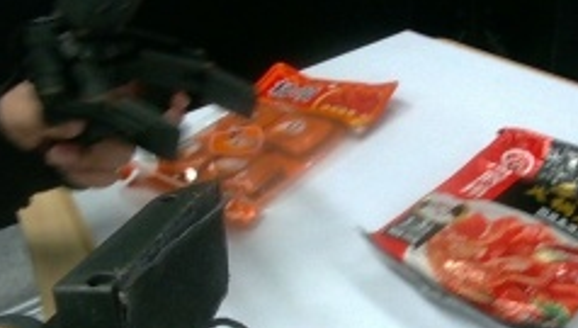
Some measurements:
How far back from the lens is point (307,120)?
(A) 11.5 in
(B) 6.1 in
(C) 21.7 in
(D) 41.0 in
C
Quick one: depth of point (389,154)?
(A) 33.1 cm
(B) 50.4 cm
B
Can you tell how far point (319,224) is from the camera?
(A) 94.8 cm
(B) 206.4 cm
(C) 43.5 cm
C
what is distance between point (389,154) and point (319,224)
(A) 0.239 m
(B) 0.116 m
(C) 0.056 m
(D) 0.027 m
B
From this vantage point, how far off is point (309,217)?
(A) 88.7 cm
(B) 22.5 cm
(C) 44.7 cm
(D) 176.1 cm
C
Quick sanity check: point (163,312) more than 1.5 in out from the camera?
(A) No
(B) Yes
B
